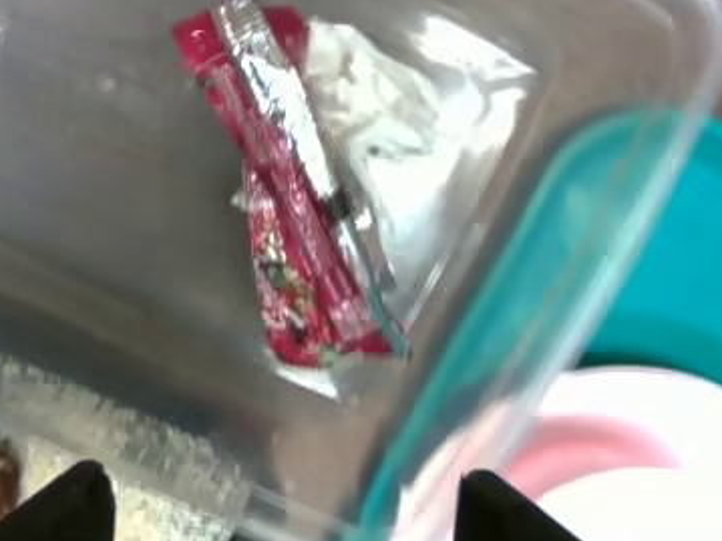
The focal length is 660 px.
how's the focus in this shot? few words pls soft, somewhat blurry
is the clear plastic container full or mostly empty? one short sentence It's mostly empty, with just a bit of packaging-like trash in it.
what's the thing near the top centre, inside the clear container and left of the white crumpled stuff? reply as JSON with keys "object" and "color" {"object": "wrapper", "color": "red and silver"}
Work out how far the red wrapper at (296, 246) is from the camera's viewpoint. approx. 22.7 cm
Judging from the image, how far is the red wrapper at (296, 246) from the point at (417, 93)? approx. 8.1 cm
